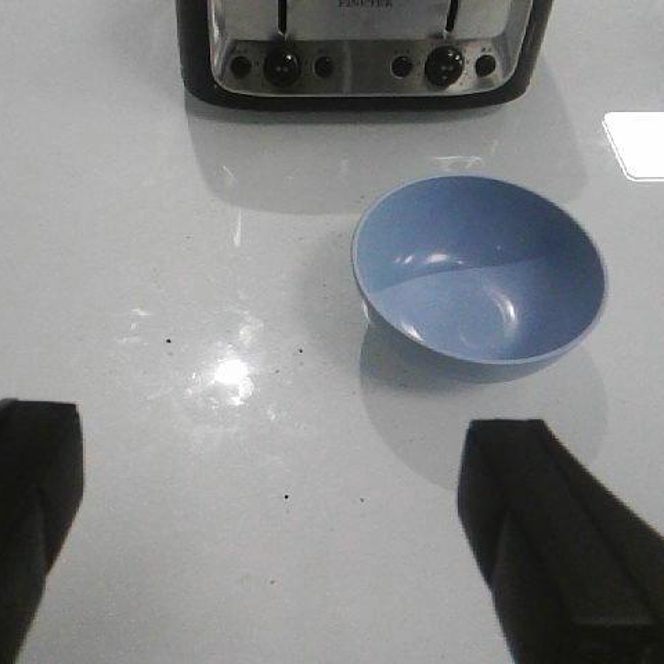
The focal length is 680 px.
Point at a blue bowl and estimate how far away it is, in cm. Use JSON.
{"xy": [480, 277], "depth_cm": 42.3}
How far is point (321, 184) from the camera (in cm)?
48.6
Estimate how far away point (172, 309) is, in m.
0.418
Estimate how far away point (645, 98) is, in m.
0.544
